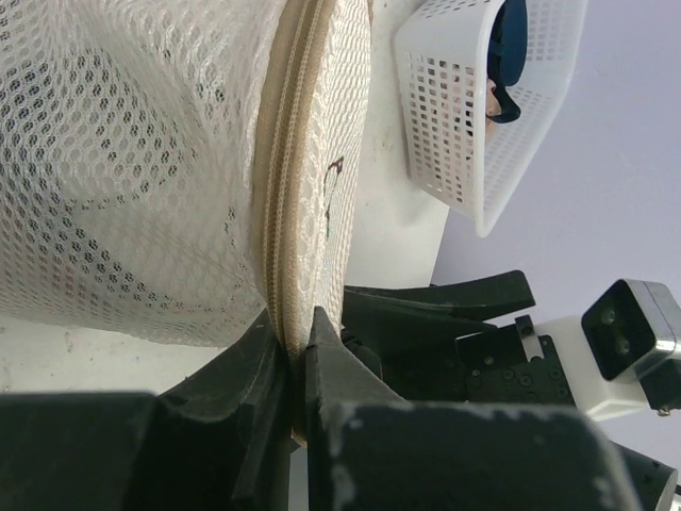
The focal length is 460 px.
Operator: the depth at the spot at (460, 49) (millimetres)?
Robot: 382 mm
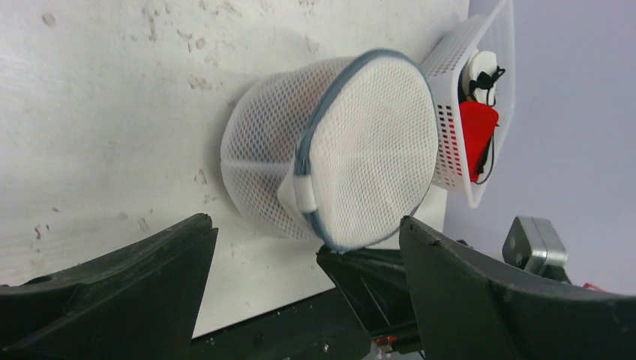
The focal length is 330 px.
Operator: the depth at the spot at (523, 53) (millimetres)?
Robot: 716 mm
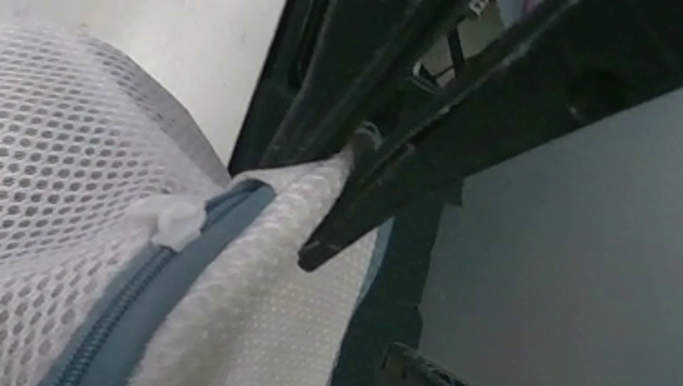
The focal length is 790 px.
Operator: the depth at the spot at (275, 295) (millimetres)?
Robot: 175 mm
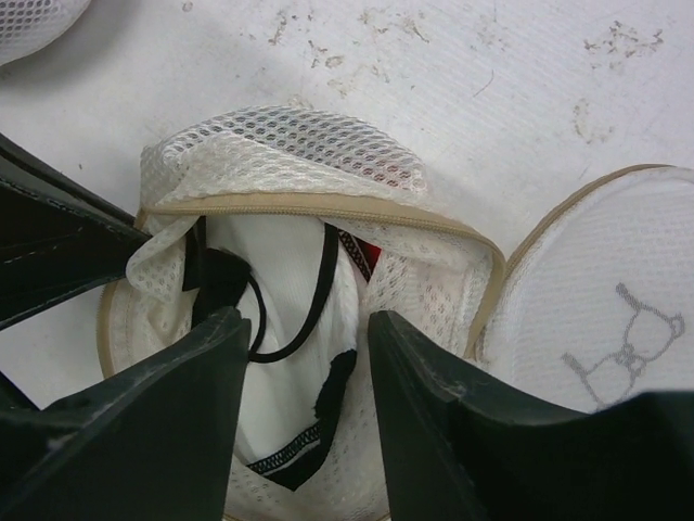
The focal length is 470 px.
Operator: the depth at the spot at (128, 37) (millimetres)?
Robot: 280 mm
